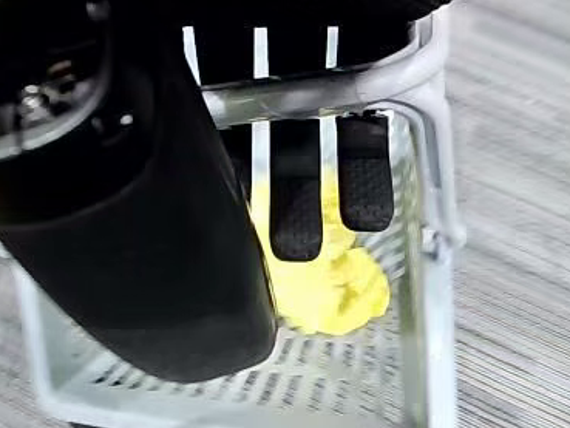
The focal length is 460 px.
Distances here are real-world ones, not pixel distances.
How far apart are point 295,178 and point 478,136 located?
2.018 feet

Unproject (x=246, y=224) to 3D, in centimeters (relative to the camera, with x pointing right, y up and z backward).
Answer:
(-0.7, -0.2, -7.9)

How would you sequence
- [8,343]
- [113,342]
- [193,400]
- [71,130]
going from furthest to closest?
[8,343]
[193,400]
[113,342]
[71,130]

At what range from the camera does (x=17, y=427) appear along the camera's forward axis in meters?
0.575

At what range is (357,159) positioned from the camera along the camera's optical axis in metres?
0.127

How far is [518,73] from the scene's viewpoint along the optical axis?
2.256 feet

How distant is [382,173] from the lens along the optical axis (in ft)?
0.418

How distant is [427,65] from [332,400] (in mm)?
313

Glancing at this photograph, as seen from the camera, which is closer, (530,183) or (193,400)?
(193,400)

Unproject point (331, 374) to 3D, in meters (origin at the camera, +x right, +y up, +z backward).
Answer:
(0.037, -0.129, -0.393)

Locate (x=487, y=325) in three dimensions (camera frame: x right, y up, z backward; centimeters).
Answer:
(25.4, -13.7, -61.2)

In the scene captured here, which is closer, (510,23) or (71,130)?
(71,130)

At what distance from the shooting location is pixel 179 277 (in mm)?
71

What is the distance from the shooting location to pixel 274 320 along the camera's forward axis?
0.331ft

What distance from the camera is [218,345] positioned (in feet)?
0.283

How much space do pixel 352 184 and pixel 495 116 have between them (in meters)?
0.628

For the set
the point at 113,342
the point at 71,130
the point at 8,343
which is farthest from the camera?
the point at 8,343

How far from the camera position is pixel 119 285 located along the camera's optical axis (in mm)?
67

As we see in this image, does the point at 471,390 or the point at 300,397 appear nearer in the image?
the point at 300,397

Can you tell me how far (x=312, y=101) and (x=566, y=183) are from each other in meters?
0.664

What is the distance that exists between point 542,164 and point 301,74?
65.8 centimetres

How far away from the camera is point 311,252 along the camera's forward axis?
12.9 centimetres
